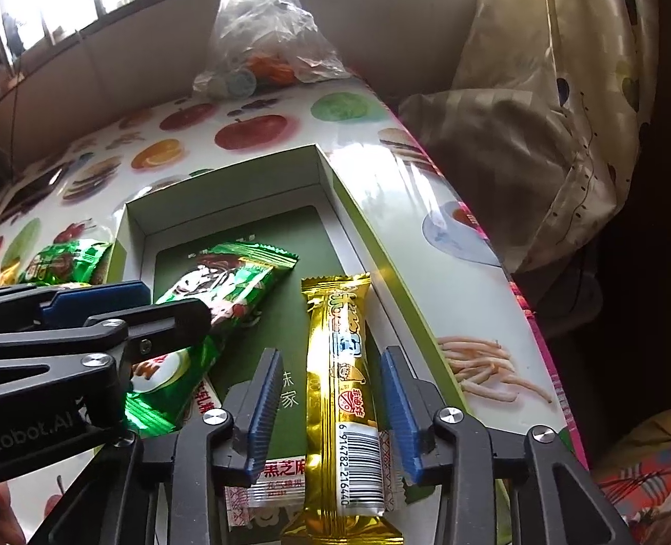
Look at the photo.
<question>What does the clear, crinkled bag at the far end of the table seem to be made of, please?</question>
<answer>It seems to be made of thin, see-through plastic.</answer>
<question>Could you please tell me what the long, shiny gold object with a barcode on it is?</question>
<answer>A wrapped snack bar</answer>
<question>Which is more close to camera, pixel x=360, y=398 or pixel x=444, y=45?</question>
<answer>Pixel x=360, y=398.</answer>
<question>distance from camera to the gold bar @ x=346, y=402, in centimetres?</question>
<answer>9.9 cm.</answer>
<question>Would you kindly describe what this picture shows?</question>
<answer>Black gripper jaws with blue pads reach toward an open green box of wrapped snacks on a table with a food-patterned cover.</answer>
